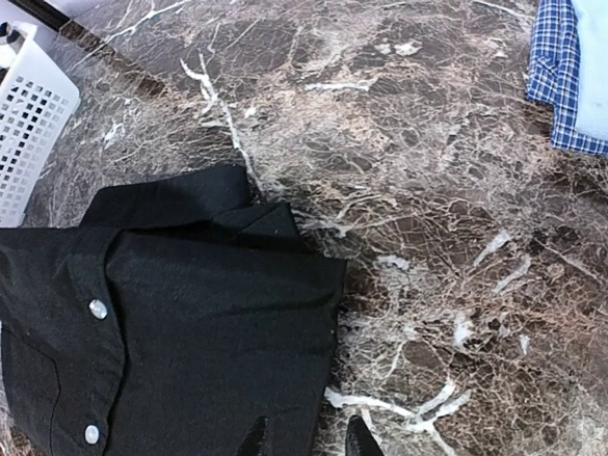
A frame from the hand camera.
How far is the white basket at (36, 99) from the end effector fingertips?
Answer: About 39.8 centimeters.
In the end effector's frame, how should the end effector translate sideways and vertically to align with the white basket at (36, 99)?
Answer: 28.6 centimeters to the left; 11.1 centimeters up.
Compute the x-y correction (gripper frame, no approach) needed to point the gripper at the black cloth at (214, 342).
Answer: 4.9 centimeters to the left; 3.1 centimeters down.
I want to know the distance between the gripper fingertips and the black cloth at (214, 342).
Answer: About 9.5 centimeters.
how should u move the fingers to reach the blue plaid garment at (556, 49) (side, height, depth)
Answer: 12.7 centimeters to the right; 12.4 centimeters up; 10.2 centimeters forward.
